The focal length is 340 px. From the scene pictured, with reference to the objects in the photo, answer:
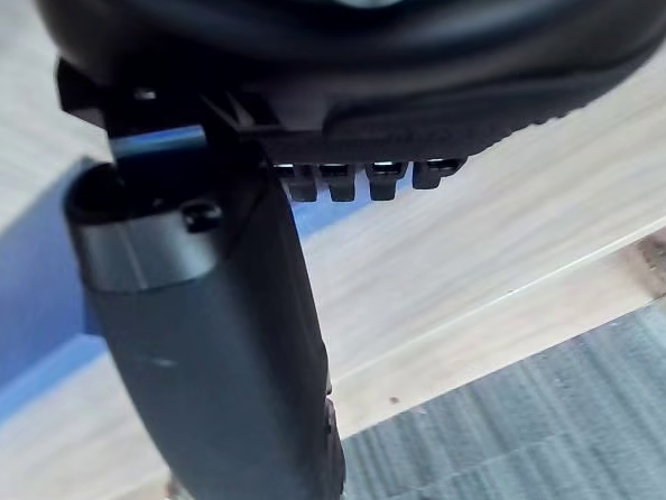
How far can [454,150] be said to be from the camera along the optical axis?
72 millimetres

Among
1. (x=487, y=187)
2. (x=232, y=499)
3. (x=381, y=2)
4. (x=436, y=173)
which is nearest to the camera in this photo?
(x=381, y=2)

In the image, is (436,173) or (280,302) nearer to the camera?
(280,302)

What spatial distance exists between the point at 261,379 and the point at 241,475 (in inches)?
0.87

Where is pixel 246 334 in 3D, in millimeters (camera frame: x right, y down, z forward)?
(-13, 13, 53)

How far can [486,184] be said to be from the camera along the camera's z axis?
18.7 centimetres

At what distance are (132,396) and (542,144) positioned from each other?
0.683ft

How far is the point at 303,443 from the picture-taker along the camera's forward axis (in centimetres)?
6.8

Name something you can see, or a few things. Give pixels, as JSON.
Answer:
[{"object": "wood shelf", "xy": [519, 253]}]

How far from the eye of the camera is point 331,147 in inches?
2.65

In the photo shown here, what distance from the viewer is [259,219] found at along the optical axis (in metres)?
0.055

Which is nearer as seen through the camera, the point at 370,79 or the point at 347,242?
the point at 370,79

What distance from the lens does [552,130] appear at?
0.180 meters

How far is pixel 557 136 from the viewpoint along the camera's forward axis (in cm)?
17.8

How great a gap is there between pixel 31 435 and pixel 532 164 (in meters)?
0.459

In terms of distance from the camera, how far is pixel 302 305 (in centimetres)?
6.8

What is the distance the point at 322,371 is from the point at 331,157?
0.047m

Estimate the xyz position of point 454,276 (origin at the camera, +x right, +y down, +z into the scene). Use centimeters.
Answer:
(6.7, 1.4, 18.4)
